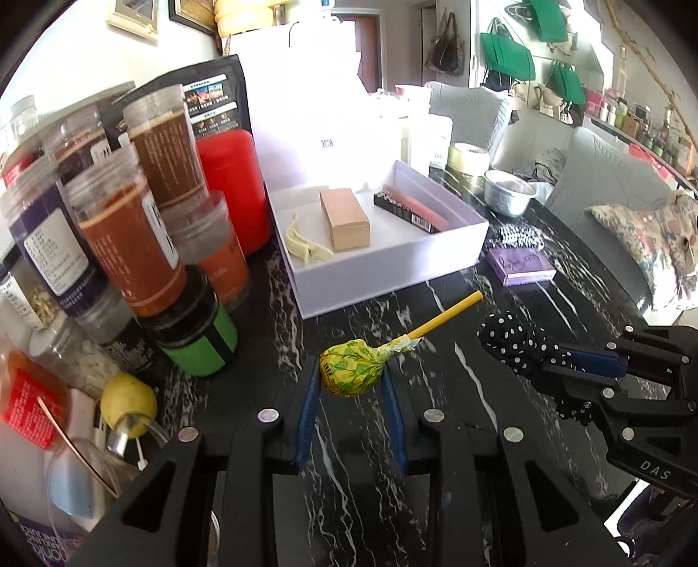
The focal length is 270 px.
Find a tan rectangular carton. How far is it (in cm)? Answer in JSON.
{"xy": [344, 218], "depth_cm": 30.3}
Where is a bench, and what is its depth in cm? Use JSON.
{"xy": [436, 305], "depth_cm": 26.3}
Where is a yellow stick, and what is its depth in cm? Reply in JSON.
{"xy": [350, 370], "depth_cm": 10.8}
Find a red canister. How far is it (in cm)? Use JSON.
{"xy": [234, 192], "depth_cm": 26.3}
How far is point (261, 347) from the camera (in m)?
0.238
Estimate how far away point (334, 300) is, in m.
0.260
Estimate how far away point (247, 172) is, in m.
0.267
